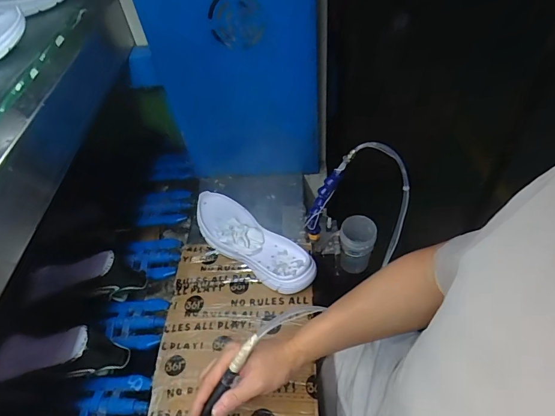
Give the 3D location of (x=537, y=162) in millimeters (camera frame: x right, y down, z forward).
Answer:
(855, -149, 1282)

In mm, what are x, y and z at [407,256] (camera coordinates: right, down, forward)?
(169, 64, 500)

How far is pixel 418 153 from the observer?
1079 millimetres

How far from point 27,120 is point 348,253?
2.111ft

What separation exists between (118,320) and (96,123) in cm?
46.5

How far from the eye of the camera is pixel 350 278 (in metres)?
0.950

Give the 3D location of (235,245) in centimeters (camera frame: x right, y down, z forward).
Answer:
(-8.0, 7.1, 71.4)

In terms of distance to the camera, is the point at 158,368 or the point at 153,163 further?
the point at 153,163

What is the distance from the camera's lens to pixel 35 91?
1.436 ft

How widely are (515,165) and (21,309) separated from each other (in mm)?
1423

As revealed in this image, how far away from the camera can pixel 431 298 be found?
47.2 centimetres

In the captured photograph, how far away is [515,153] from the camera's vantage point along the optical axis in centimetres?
123.1

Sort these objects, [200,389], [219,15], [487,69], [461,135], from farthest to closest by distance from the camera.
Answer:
[461,135], [487,69], [219,15], [200,389]

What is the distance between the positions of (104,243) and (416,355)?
681mm

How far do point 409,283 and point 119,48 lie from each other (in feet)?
2.186

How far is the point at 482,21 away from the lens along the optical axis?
2.468ft

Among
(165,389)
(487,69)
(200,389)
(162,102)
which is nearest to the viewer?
(200,389)

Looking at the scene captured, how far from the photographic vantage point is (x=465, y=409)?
264 mm

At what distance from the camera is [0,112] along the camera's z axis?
1.371ft

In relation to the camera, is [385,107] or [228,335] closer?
[228,335]

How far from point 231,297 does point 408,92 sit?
1.885 feet

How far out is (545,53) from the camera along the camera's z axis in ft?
3.166

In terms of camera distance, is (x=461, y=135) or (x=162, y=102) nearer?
(x=162, y=102)
